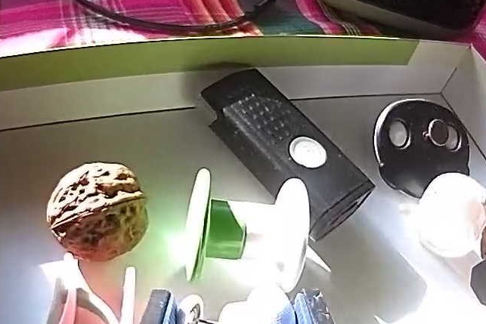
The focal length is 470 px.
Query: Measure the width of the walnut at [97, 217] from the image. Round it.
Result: 1 inch.
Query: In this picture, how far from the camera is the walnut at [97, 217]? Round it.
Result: 5 inches.
